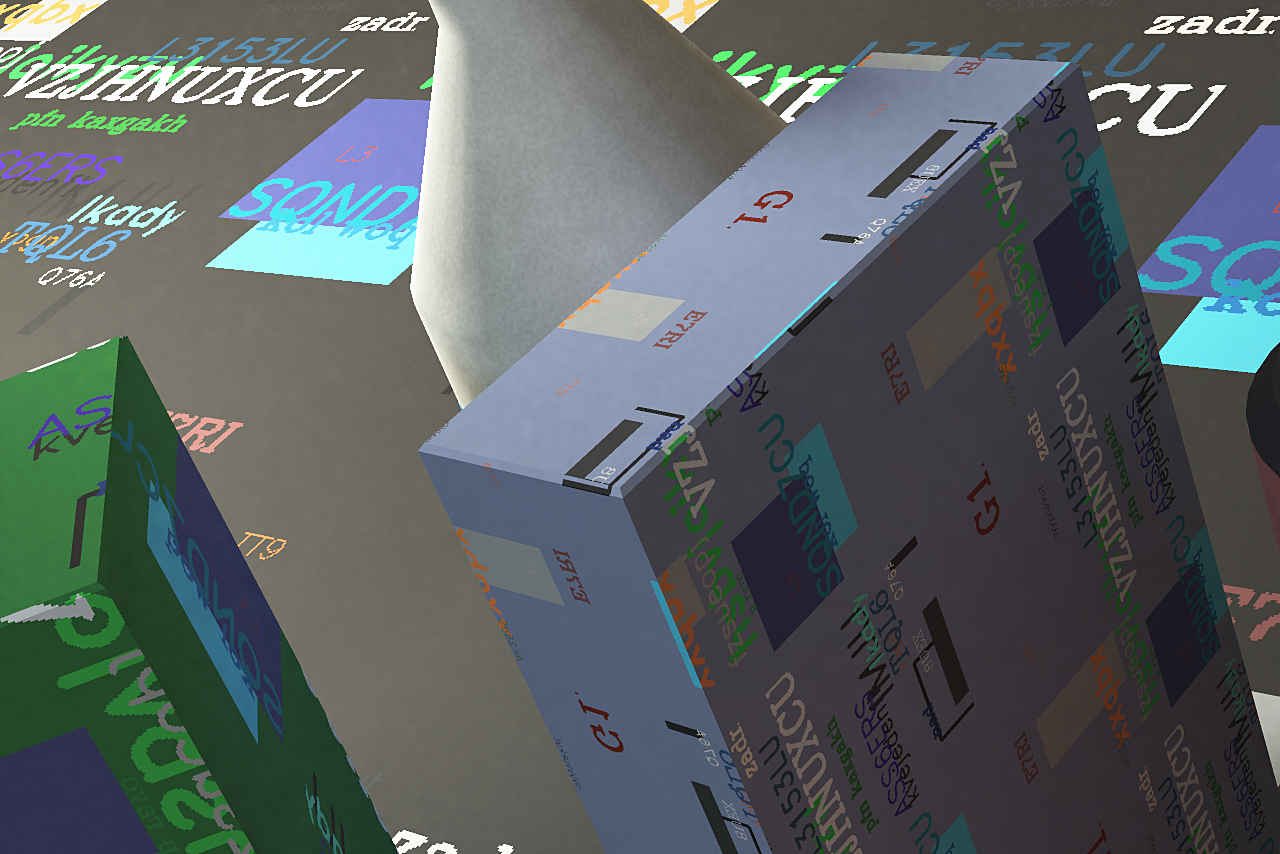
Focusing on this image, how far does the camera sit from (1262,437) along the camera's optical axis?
0.307 m

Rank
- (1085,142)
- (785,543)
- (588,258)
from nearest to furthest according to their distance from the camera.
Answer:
1. (785,543)
2. (1085,142)
3. (588,258)

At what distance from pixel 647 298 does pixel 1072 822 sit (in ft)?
0.336

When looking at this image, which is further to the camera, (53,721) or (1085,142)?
(1085,142)

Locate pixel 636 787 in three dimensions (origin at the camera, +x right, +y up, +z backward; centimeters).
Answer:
(0.0, -4.6, -32.1)

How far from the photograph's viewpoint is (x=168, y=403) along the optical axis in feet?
2.362

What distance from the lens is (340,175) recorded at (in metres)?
0.816

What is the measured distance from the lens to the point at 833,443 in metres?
0.305

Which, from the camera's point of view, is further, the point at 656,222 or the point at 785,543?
the point at 656,222

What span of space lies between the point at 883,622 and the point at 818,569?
0.052 ft

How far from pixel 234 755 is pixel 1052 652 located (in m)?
0.112

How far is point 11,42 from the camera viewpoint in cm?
105.3

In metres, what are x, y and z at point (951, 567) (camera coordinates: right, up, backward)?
(0.041, -0.018, -0.326)

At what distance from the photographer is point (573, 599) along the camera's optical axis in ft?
0.989

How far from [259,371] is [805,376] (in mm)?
438

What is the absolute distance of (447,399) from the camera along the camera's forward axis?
2.183ft

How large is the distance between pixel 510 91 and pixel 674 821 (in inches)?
4.50

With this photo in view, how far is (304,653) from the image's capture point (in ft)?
1.925

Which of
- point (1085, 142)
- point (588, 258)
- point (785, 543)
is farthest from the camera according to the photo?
point (588, 258)

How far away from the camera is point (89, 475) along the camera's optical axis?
1.056 ft

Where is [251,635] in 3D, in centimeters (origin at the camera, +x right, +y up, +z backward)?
(-5.6, -3.0, -36.2)

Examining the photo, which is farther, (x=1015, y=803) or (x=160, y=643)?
(x=1015, y=803)
